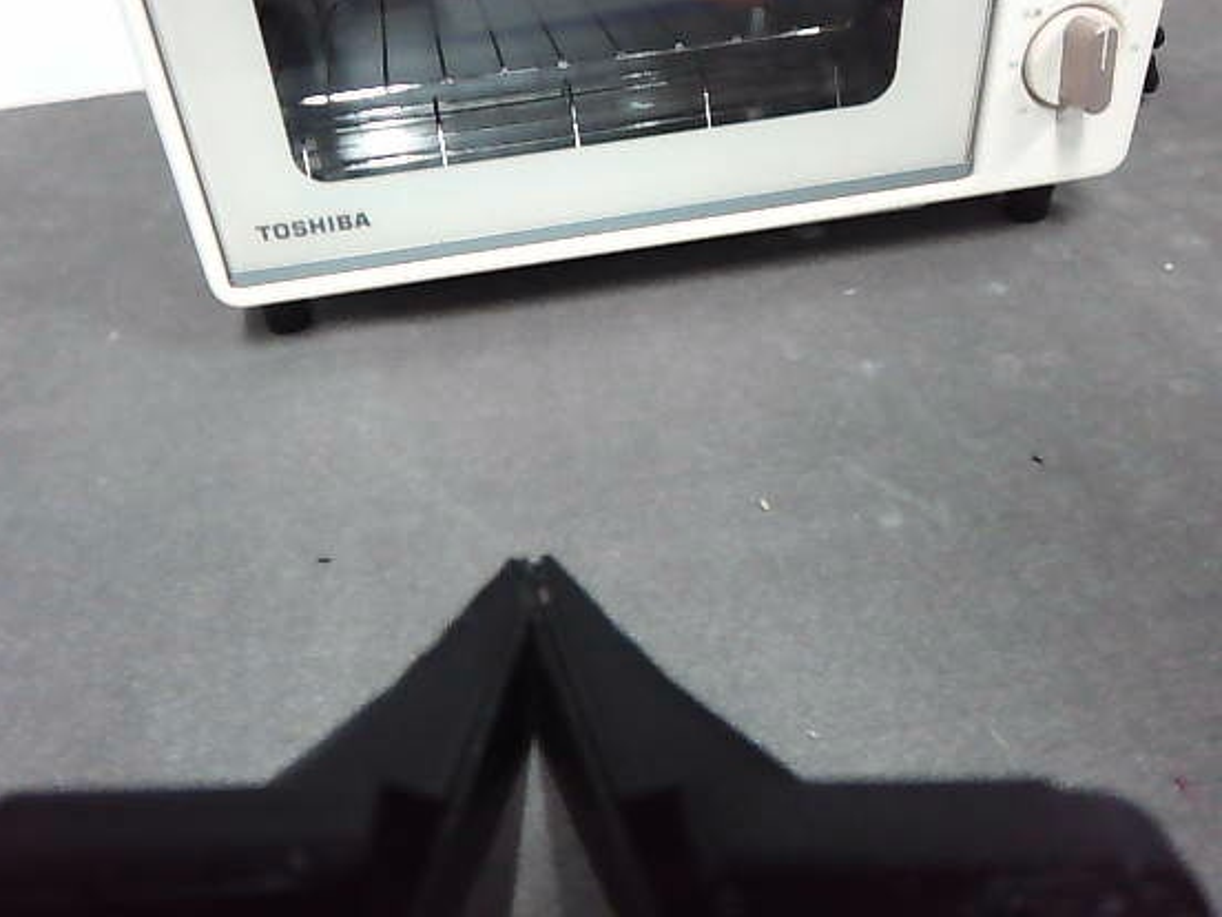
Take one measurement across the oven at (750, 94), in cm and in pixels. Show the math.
Physical size: about 36.2 cm
Edge pixels: (147, 94), (1141, 94)
Size in pixels = 1141 - 147 = 994 px
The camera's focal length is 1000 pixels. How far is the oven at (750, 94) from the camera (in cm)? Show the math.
Depth = focal length * physical size / size in pixels = 1000 * 36.2 / 994 = 36.4 cm
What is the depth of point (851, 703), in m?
0.243
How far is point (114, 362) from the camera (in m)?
0.411
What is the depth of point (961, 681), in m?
0.246
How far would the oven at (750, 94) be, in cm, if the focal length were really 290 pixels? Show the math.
Depth = focal length * physical size / size in pixels = 290 * 36.2 / 994 = 10.6 cm
